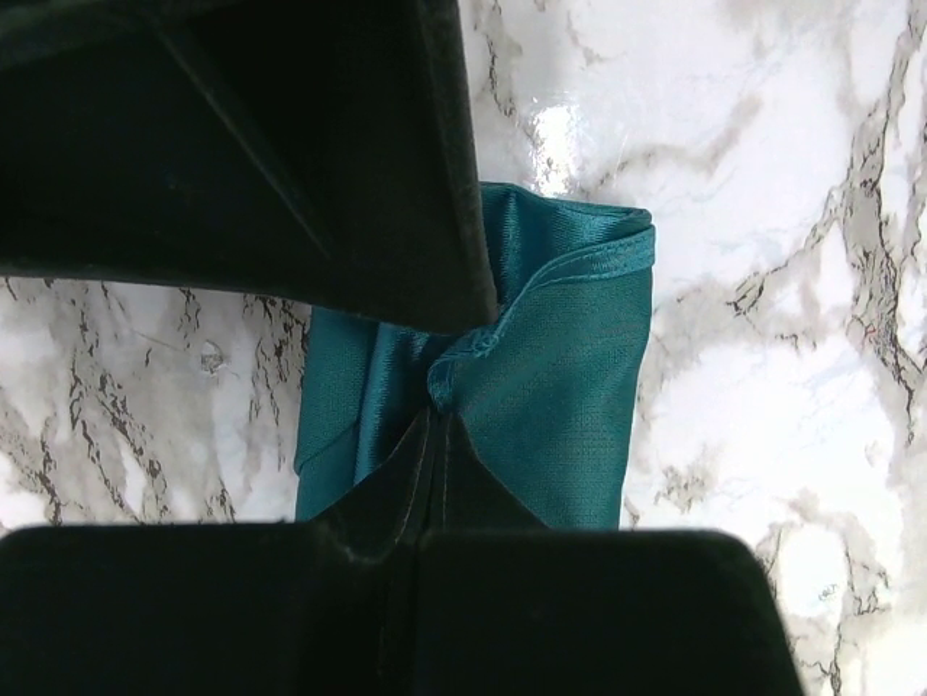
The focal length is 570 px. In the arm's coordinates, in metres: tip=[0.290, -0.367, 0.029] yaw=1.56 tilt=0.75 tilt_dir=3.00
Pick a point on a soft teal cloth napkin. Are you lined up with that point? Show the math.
Soft teal cloth napkin: pixel (539, 383)
Going straight down, the gripper lands at: (440, 417)
Error right in the image ~ 0.028 m
Error up in the image ~ 0.010 m
Image right, in the arm's axes = (cos(yaw), sin(yaw)) = (cos(1.56), sin(1.56)) = (0.011, 1.000)
Image up, in the arm's axes = (-sin(yaw), cos(yaw)) = (-1.000, 0.011)
Move = error right * image right + error up * image up = 0.028 * (0.011, 1.000) + 0.010 * (-1.000, 0.011) = (-0.010, 0.028) m
Goal = tip + move = (0.290, -0.367) + (-0.010, 0.028) = (0.280, -0.339) m
Distance to move = sqrt((-0.010)**2 + 0.028**2) = 0.030 m
Lined up (within 0.02 m)? 0.030 >= 0.02, so no
